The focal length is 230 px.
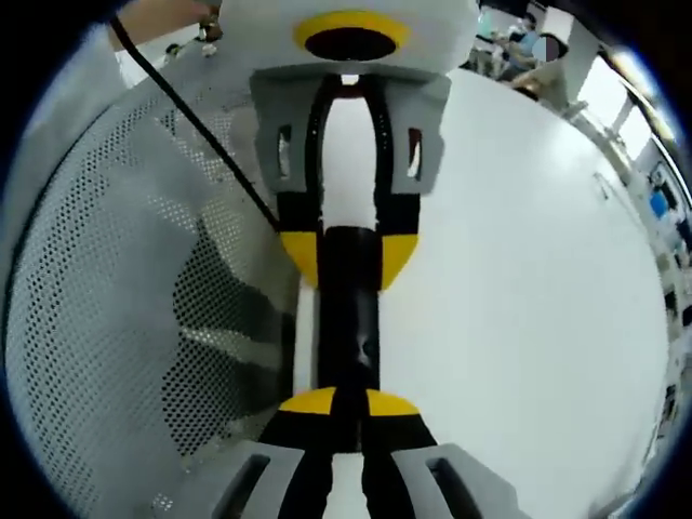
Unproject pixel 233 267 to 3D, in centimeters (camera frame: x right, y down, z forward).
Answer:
(-8.5, -0.8, 15.5)

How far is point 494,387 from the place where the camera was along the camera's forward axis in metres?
0.132

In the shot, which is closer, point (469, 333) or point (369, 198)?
point (469, 333)

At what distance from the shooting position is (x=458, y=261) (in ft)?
0.550

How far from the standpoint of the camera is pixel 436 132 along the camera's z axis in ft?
0.267

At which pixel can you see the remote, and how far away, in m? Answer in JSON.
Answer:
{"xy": [353, 323], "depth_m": 0.133}

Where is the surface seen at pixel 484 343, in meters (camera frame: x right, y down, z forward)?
(0.103, 0.048, 0.145)

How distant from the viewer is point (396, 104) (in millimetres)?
74

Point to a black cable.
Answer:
[217, 150]

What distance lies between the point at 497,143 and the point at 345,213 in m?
0.271

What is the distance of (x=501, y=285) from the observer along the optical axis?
0.528 ft

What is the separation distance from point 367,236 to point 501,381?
15.1cm

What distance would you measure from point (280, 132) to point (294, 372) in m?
0.138

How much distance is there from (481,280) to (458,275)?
0.86 inches

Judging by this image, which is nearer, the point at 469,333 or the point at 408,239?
the point at 408,239

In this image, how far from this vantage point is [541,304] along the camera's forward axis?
155mm

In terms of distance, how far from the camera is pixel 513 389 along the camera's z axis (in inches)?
5.14

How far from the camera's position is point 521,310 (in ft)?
0.502
